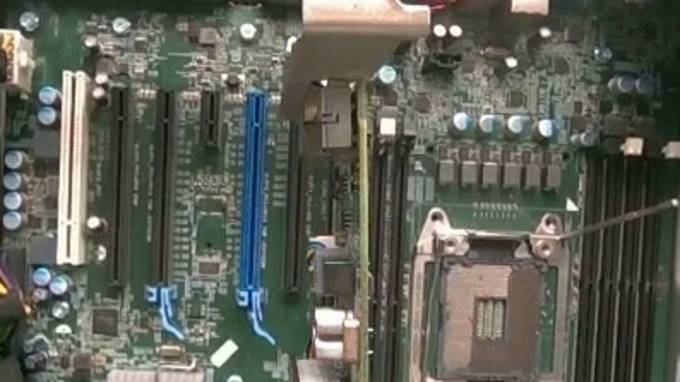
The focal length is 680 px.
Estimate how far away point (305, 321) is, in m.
0.321
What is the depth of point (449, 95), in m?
0.322
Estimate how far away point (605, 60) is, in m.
0.326
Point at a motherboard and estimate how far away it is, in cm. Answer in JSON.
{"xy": [185, 226], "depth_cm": 31.7}
